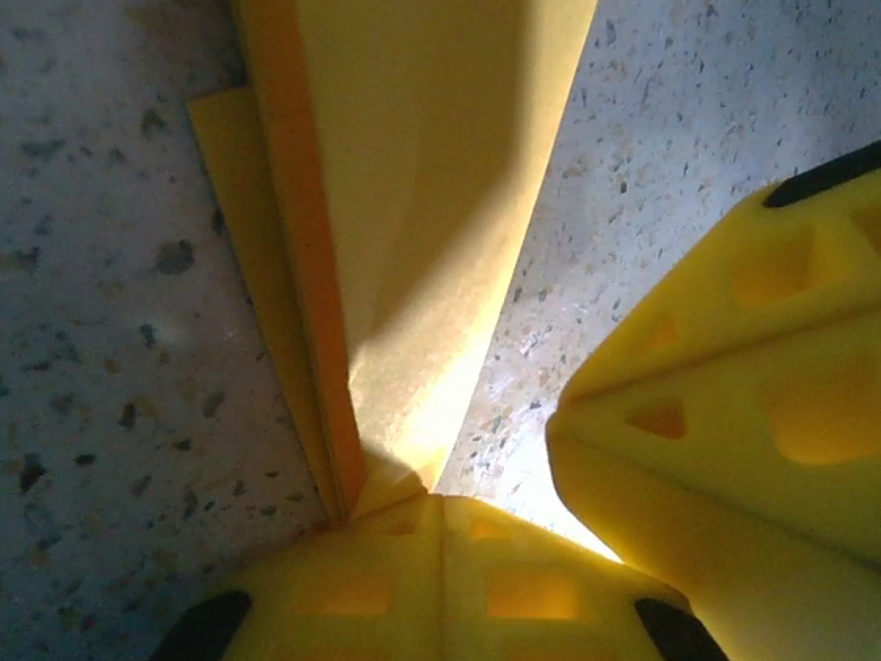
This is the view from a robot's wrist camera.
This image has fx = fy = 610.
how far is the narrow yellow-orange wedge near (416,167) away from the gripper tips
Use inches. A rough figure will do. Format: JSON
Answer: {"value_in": 2}
